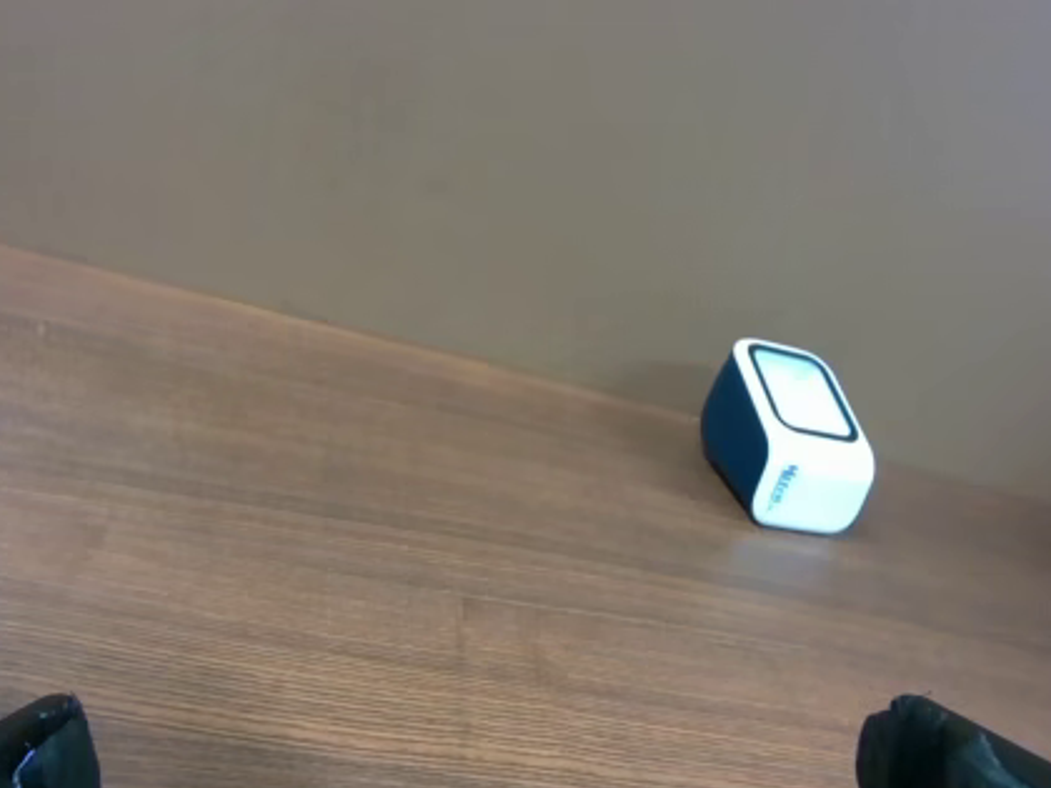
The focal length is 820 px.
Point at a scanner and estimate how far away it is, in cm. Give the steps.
Pixel: (786, 436)
Endpoints: (735, 349), (831, 530)
Apparent size = √((831 − 735)² + (530 − 349)²) = 205 px
Actual size ≈ 14.0 cm
Distance from the camera = focal length × actual size / apparent size = 820 × 14.0 / 205 = 56.0 cm
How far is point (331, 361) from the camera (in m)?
0.557
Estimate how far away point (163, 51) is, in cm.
50.5
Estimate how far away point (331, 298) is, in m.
0.601
